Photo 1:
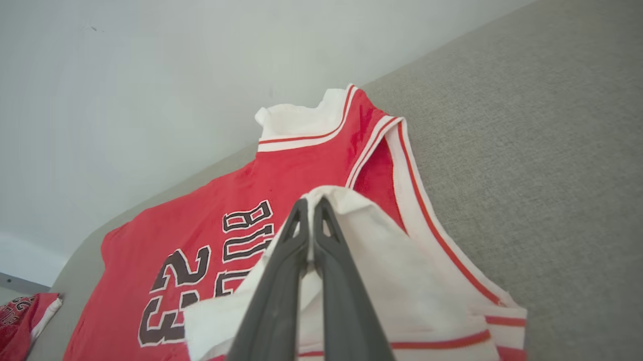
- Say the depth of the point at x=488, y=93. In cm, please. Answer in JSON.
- {"estimate_cm": 20.3}
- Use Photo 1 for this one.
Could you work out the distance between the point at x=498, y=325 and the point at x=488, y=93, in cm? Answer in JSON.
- {"estimate_cm": 18.2}
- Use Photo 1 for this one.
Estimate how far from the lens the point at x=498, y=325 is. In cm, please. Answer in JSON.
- {"estimate_cm": 11.4}
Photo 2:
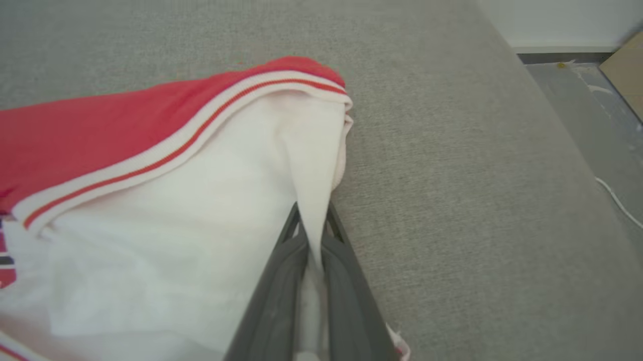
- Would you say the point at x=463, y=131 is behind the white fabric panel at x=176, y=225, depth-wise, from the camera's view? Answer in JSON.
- {"estimate": true}
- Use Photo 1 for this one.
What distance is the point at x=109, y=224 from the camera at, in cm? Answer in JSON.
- {"estimate_cm": 52.0}
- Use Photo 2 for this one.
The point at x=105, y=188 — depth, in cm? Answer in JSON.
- {"estimate_cm": 12.0}
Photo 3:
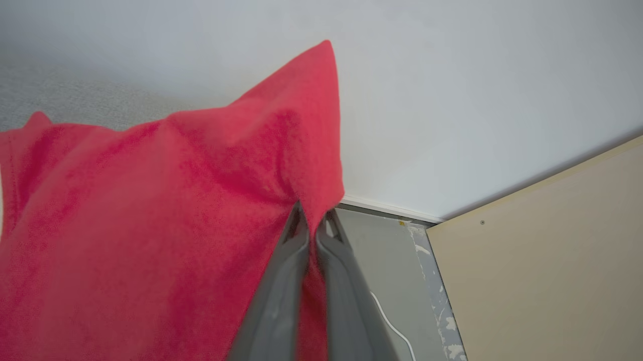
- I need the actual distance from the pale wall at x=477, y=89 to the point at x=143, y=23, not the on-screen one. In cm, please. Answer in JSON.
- {"estimate_cm": 45.7}
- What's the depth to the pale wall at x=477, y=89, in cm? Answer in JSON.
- {"estimate_cm": 38.2}
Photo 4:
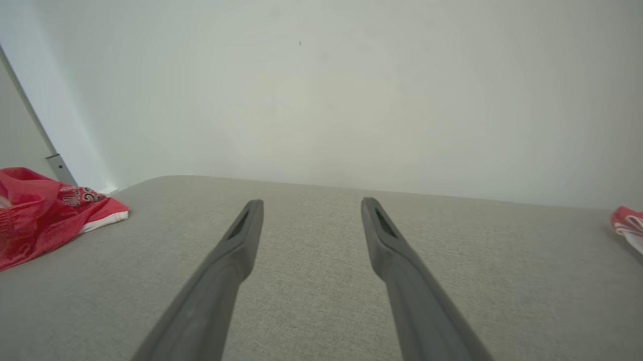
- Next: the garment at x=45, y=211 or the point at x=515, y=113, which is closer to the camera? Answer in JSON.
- {"estimate": "garment at x=45, y=211"}
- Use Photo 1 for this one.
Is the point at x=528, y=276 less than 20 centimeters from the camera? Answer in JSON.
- {"estimate": true}
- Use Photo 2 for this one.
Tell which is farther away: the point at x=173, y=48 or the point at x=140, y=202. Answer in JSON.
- {"estimate": "point at x=173, y=48"}
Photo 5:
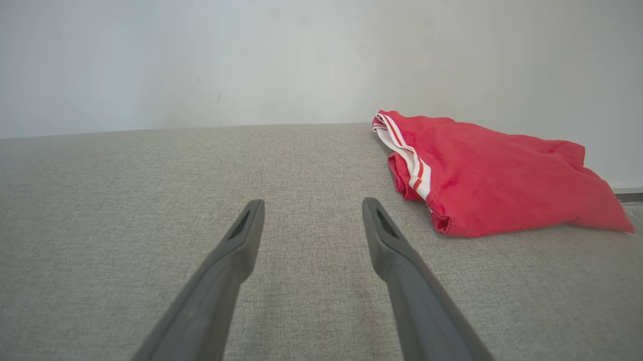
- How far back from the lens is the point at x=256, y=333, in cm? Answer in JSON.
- {"estimate_cm": 13.0}
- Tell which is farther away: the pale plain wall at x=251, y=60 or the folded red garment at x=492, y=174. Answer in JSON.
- {"estimate": "pale plain wall"}
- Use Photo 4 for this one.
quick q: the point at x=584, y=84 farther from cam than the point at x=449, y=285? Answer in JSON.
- {"estimate": true}
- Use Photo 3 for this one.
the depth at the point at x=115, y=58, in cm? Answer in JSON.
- {"estimate_cm": 28.8}
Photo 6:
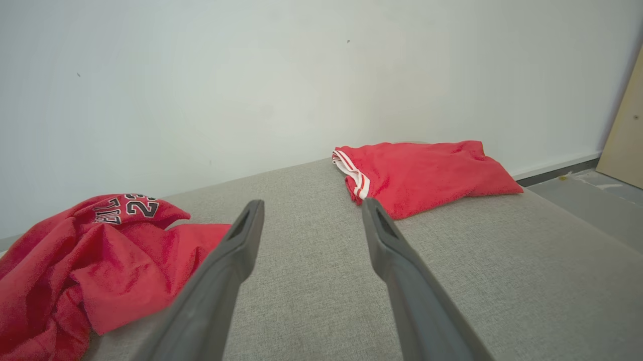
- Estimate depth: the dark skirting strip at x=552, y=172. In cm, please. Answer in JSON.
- {"estimate_cm": 76.9}
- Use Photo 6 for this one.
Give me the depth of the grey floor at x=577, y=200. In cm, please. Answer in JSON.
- {"estimate_cm": 69.8}
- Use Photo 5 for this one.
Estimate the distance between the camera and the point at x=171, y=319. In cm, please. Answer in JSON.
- {"estimate_cm": 6.0}
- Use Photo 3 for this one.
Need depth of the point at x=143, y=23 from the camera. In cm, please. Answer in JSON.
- {"estimate_cm": 26.2}
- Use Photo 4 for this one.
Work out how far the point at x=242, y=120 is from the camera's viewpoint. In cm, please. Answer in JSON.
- {"estimate_cm": 61.5}
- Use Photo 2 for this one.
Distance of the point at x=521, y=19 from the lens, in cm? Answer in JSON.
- {"estimate_cm": 51.2}
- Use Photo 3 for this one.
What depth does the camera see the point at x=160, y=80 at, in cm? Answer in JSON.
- {"estimate_cm": 31.6}
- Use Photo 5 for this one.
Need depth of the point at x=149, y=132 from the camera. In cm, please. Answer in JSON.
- {"estimate_cm": 33.2}
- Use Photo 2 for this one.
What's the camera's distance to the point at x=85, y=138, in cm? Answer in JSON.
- {"estimate_cm": 12.9}
